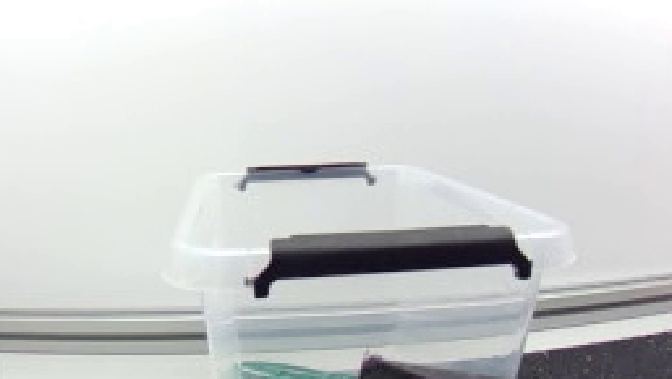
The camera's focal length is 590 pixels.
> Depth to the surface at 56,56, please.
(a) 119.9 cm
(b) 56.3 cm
b
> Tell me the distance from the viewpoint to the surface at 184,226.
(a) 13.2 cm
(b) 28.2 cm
b
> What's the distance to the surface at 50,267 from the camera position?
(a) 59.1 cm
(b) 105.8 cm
a
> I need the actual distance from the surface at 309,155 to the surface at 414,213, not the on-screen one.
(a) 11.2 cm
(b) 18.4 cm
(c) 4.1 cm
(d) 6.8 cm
b
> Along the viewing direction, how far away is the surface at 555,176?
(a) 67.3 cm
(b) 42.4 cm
a
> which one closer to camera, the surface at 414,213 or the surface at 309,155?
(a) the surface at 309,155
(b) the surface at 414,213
b
